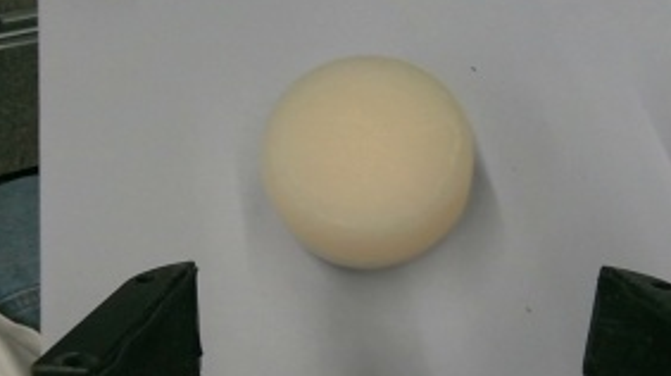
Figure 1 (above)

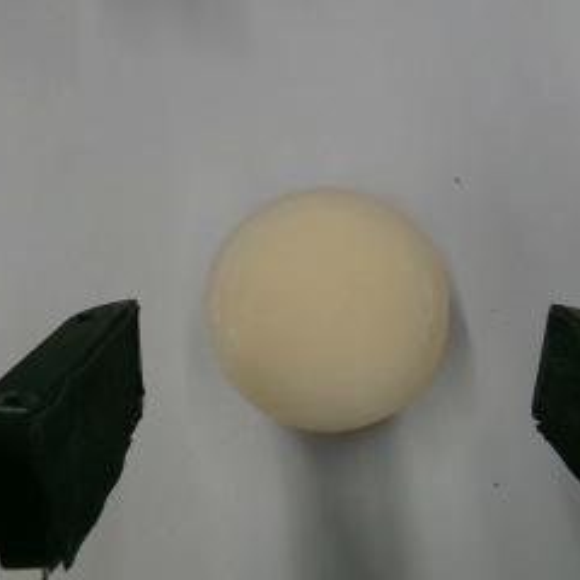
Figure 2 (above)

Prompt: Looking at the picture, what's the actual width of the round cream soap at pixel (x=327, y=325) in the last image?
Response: Around 6.2 centimeters, I'd say.

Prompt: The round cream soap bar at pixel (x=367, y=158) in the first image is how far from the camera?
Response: About 14.8 centimeters.

